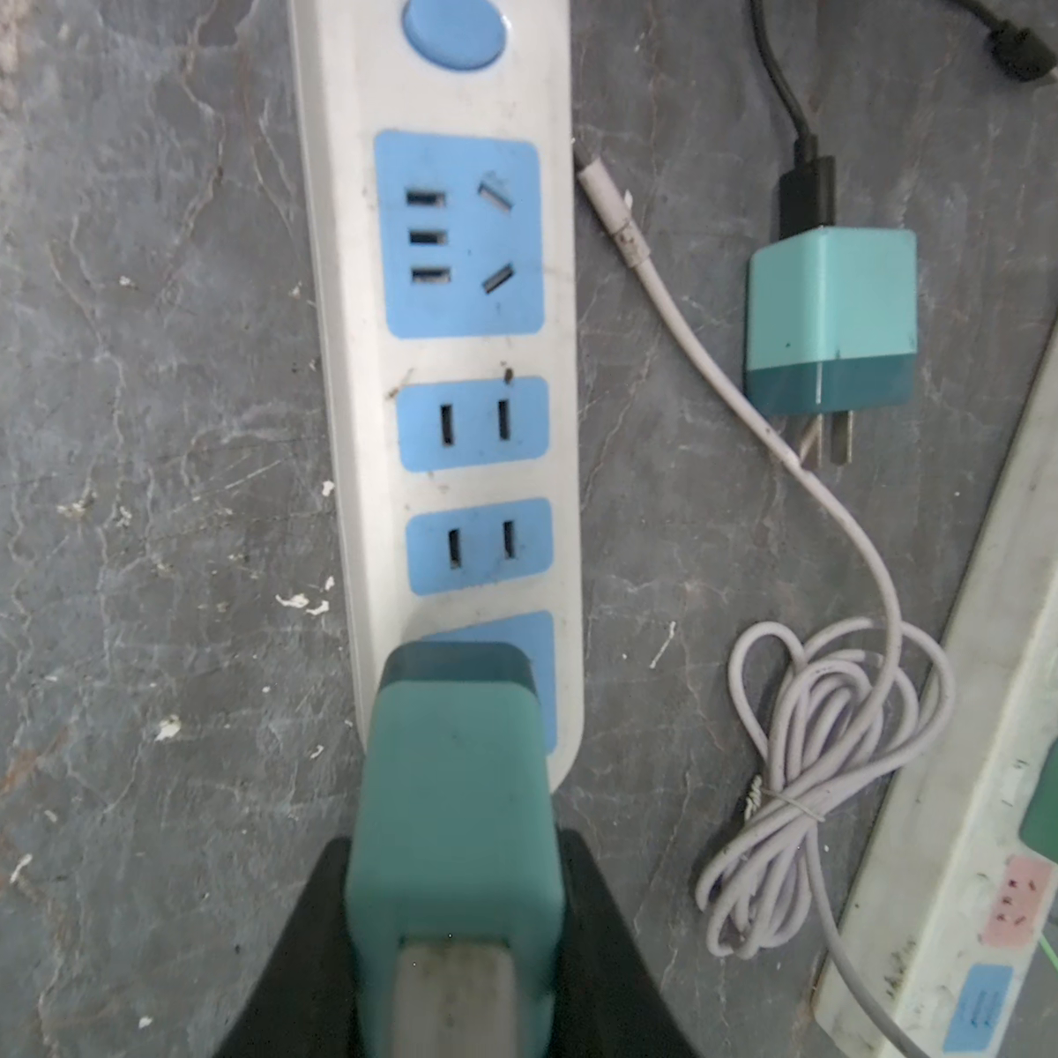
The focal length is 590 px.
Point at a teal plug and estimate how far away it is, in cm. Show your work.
Location: (458, 787)
Edge pixels: (350, 849), (559, 849)
Span in the image = 559 - 350 = 209 px
Real span: about 2.6 cm
Distance from the camera = focal length * real span / span in the image = 590 * 2.6 / 209 = 7.3 cm
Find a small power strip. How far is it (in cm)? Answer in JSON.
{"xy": [444, 367], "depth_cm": 11.7}
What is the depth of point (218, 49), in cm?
12.0
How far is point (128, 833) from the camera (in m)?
0.136
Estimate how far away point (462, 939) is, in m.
0.068
